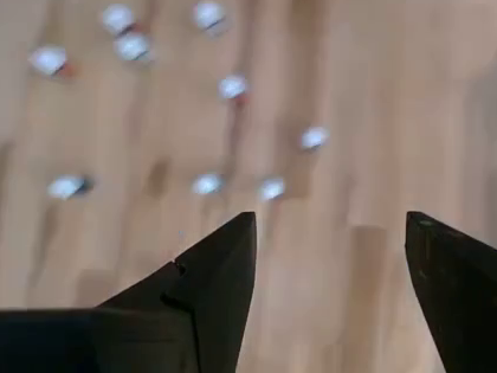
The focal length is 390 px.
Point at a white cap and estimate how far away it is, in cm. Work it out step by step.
Location: (117, 17)
Edge pixels: (105, 27), (129, 10)
Apparent span = sqrt((129 - 105)**2 + (27 - 10)**2) = 29 px
True span ~ 2.8 cm
Distance from the camera = focal length * true span / apparent span = 390 * 2.8 / 29 = 37.7 cm
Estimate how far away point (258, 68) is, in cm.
39.5
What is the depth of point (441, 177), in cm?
38.4
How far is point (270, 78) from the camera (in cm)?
39.4
